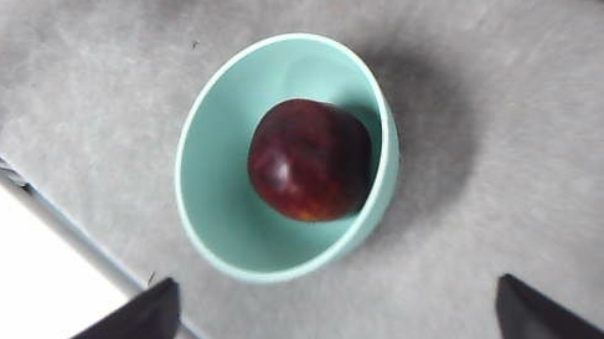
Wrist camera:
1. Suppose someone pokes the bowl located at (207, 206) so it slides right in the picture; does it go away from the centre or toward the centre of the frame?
Toward the centre
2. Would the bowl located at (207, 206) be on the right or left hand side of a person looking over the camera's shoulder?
Left
